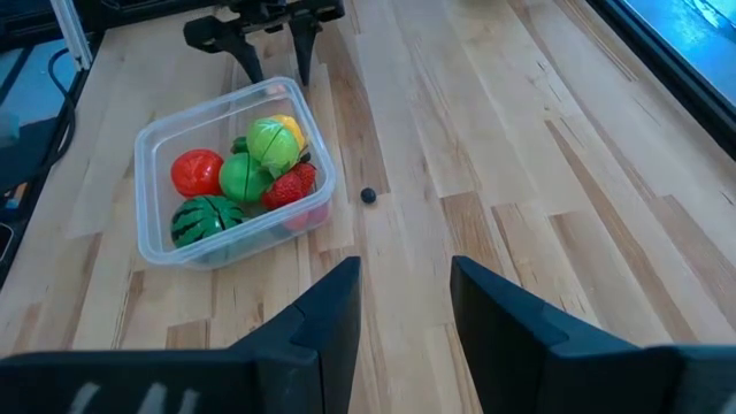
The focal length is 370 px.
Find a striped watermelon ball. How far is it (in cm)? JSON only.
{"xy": [208, 213], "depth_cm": 32.0}
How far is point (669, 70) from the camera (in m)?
0.421
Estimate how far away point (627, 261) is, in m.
0.319
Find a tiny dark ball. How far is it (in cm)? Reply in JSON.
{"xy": [366, 194], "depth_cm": 37.9}
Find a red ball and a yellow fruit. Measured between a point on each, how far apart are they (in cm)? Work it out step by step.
Red ball: pixel (196, 168), depth ≈ 36.5 cm
Yellow fruit: pixel (290, 122), depth ≈ 36.9 cm
Gap across the image ≈ 10.3 cm
Depth gap = 36.9 - 36.5 = 0.4 cm
Straight-line distance = √(gap across the image² + depth gap²) = √(10.3² + 0.4²) = 10.3 cm
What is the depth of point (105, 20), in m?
0.644
